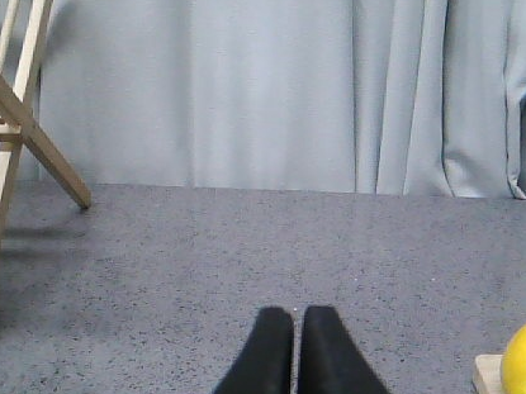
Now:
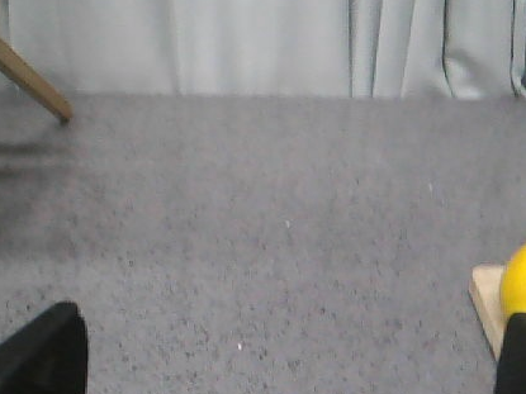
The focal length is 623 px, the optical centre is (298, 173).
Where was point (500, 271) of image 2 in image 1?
[501, 357]
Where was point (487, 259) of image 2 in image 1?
[490, 349]
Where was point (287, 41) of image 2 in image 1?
[297, 139]
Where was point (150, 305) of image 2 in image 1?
[160, 383]
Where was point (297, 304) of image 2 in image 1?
hidden
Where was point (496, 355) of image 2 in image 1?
out of view
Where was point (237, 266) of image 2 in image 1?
hidden
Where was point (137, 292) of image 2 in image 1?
[148, 369]
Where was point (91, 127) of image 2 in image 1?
[109, 214]
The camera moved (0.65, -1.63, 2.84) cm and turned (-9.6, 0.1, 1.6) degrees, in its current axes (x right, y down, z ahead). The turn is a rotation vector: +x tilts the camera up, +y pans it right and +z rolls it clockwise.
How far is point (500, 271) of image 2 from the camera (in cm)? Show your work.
In image 1: (501, 357)
Lens distortion: small
Corrected for the turn = (501, 357) rotated by (9.6, -0.1, -1.6) degrees = (497, 242)
Parallax in y = 242 - 271 = -29 px
Pixels from centre = 242 - 173 = 69 px
Depth = (focal length * move down - pixels from centre * move ahead) / parallax = (623 * (-1.63) - 69 * 2.84) / (-29) = (-1015.49 - 195.96) / (-29) = -1211.45 / (-29) = 41.8 cm
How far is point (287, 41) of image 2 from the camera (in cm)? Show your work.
In image 1: (297, 139)
Lens distortion: small
Corrected for the turn = (297, 139) rotated by (9.6, -0.1, -1.6) degrees = (293, 32)
Parallax in y = 32 - 41 = -9 px, too small to triangulate
Depth by eye: about 68.2 cm
